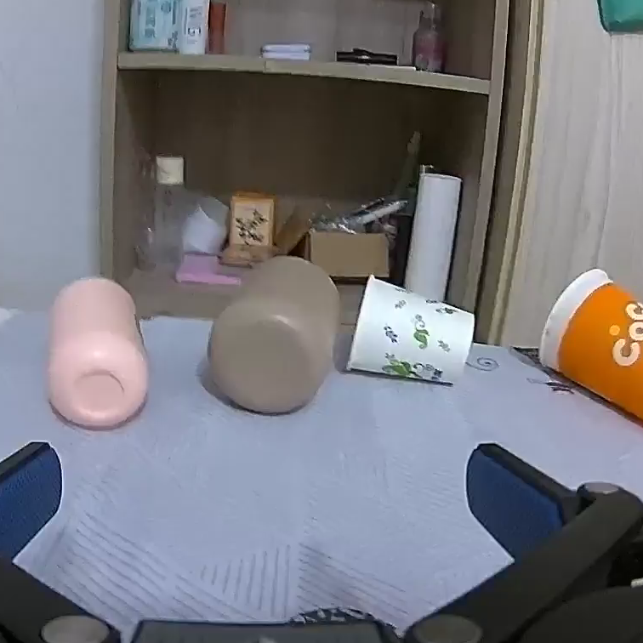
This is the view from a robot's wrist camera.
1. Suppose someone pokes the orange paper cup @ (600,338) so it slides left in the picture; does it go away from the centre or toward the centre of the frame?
toward the centre
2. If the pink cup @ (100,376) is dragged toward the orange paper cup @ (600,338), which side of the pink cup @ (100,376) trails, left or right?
left
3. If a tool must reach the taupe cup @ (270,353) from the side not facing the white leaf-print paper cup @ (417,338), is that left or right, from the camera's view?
left
